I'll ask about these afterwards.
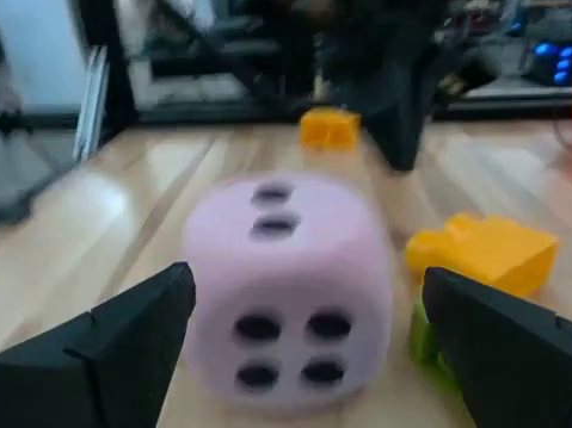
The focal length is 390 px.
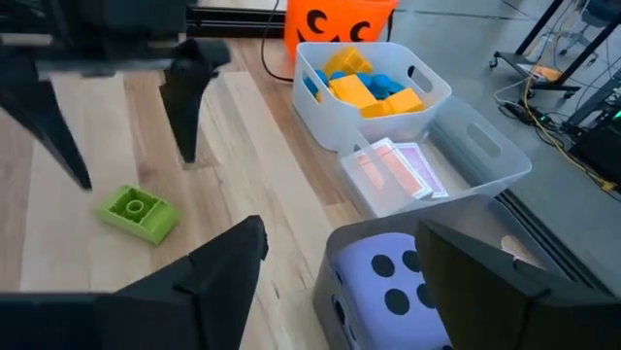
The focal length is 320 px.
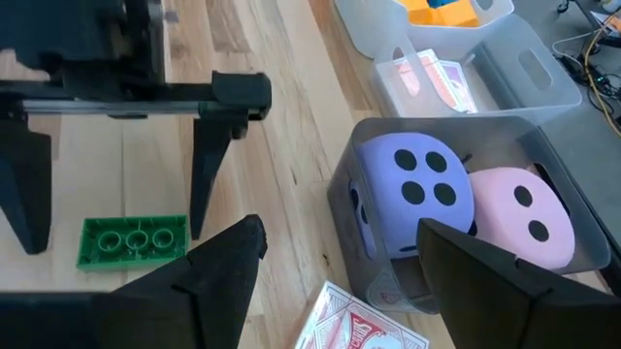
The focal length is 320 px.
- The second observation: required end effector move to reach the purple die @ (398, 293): right by 1.9 in, down by 3.6 in and forward by 2.9 in
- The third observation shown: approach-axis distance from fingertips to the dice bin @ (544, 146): 7.3 in
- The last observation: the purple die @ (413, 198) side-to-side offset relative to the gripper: right by 2.2 in
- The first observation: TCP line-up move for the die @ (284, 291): left by 0.3 in and down by 0.5 in
